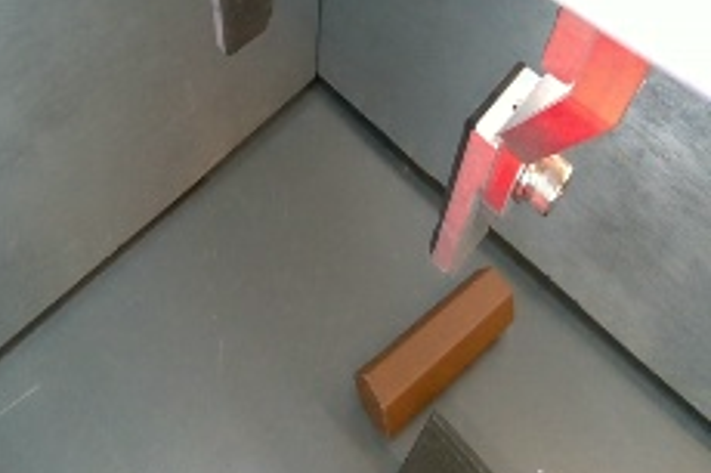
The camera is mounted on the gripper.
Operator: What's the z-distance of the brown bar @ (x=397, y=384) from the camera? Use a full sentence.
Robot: The camera is separated from the brown bar @ (x=397, y=384) by 26.4 cm.
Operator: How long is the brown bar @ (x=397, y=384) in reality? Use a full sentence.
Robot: The longest measurement of the brown bar @ (x=397, y=384) is around 10.2 cm.
